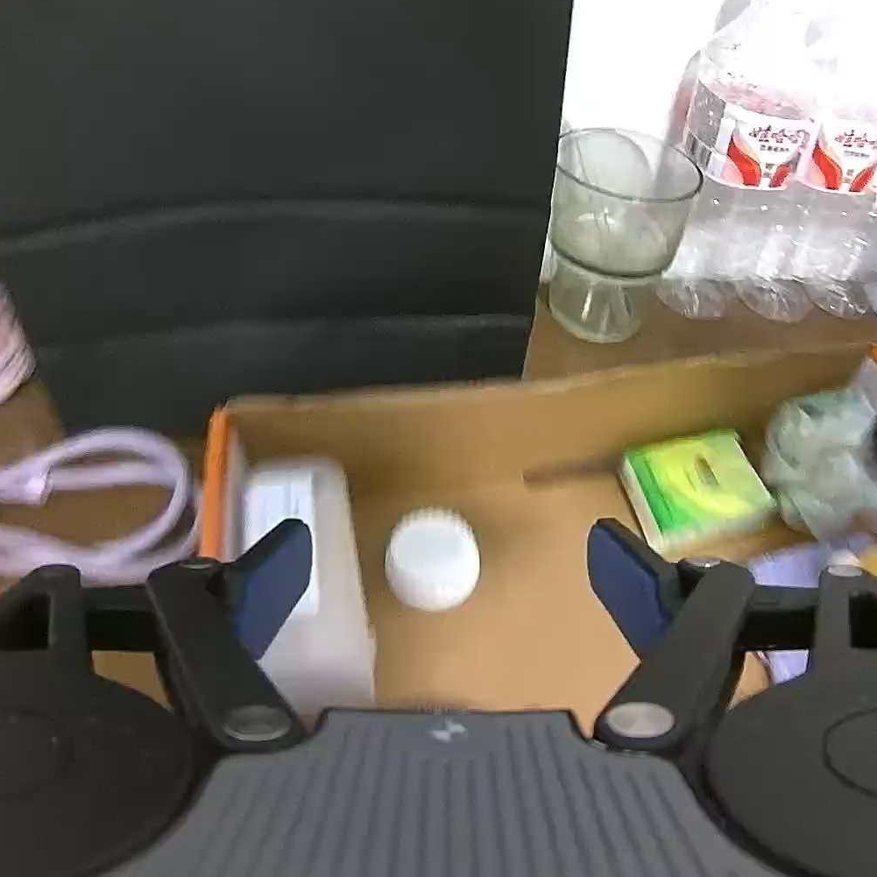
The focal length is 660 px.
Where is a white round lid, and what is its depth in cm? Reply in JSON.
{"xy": [432, 552], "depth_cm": 26.9}
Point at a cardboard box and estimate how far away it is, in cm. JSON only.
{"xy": [524, 457], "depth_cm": 30.2}
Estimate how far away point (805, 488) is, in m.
0.270
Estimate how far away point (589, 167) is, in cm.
35.9
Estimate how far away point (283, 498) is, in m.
0.228
